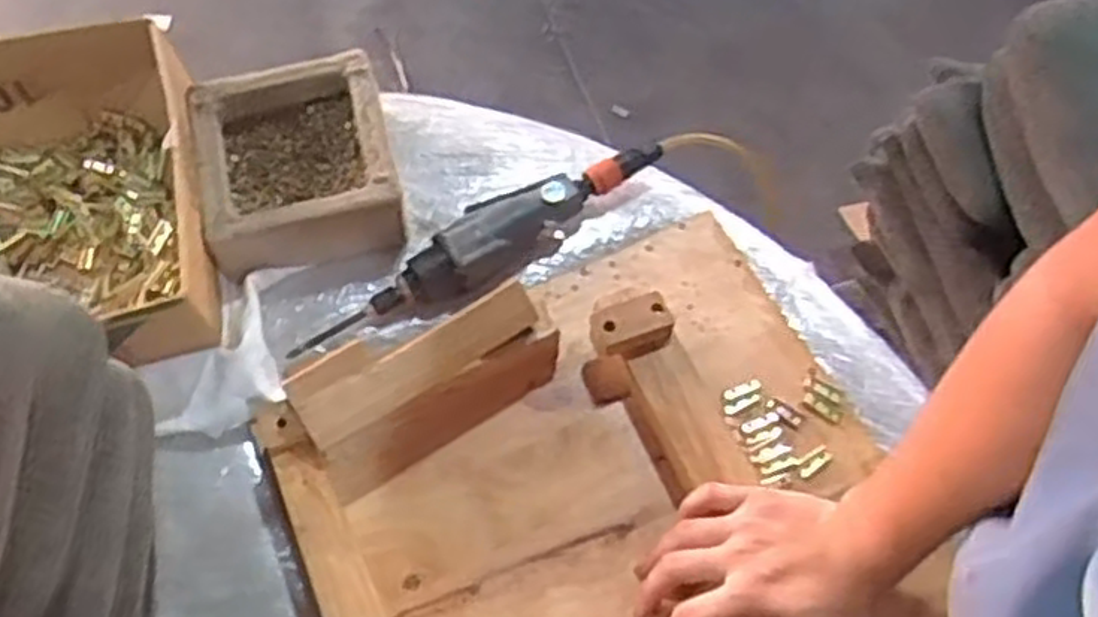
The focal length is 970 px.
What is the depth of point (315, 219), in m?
0.812
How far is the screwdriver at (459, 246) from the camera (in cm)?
83.0
